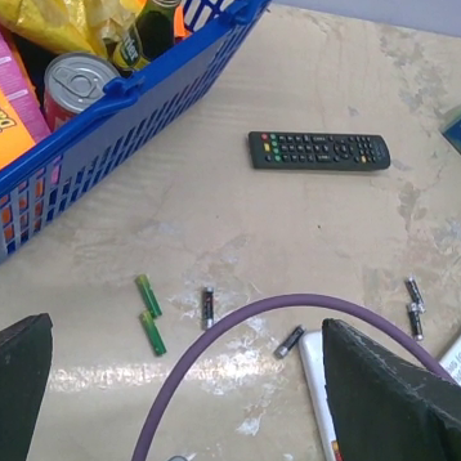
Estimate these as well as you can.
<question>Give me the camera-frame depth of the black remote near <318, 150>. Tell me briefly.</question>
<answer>60.6 cm from the camera.</answer>
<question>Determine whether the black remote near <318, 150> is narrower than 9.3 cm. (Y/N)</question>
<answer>Y</answer>
